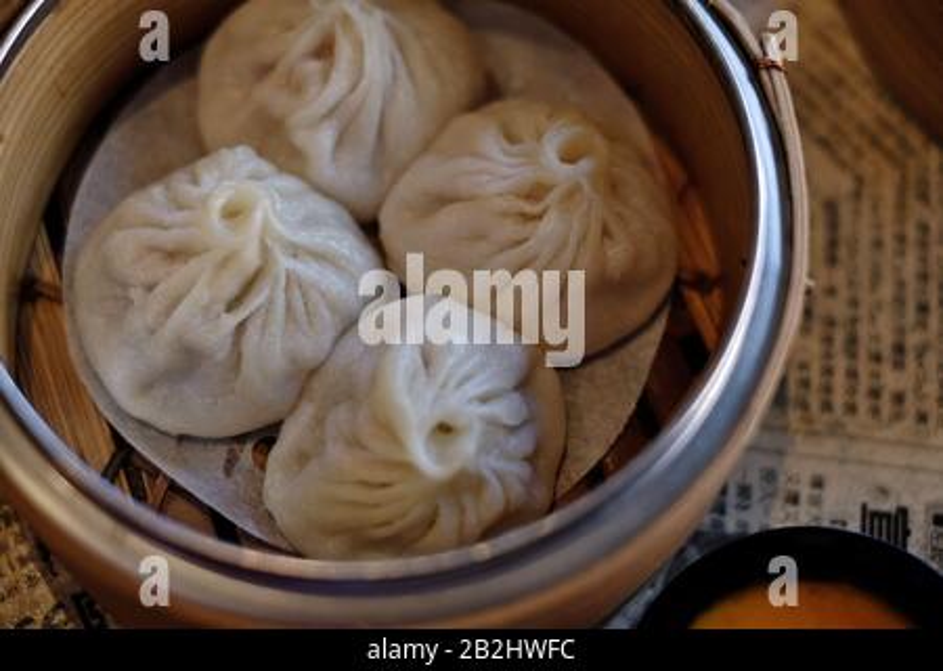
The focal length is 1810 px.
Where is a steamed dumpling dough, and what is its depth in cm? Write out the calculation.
Location: (216, 294)
Opposite edges: (101, 380), (340, 206)
Size in pixels = sqrt((340 - 101)**2 + (380 - 206)**2) = 296 px
True size ~ 5.5 cm
Distance from the camera = focal length * true size / size in pixels = 1810 * 5.5 / 296 = 33.6 cm
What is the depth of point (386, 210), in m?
0.353
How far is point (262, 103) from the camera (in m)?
0.355
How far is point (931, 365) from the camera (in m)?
0.369
